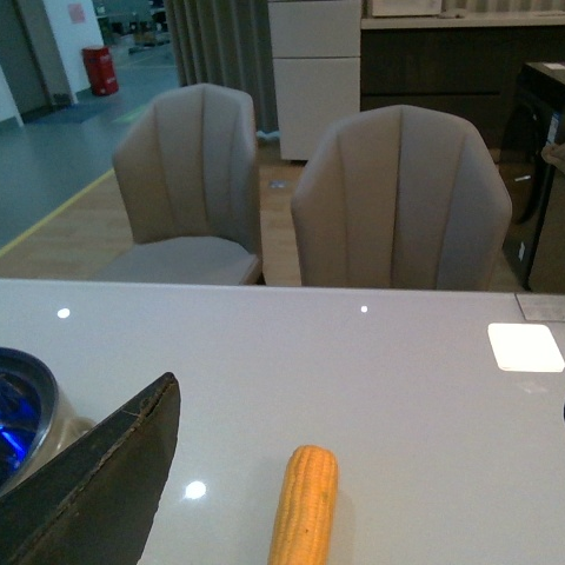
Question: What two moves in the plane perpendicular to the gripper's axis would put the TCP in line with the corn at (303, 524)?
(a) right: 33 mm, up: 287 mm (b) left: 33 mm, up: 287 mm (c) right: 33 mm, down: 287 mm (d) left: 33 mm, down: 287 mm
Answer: d

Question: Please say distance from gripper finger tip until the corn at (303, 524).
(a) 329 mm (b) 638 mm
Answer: a

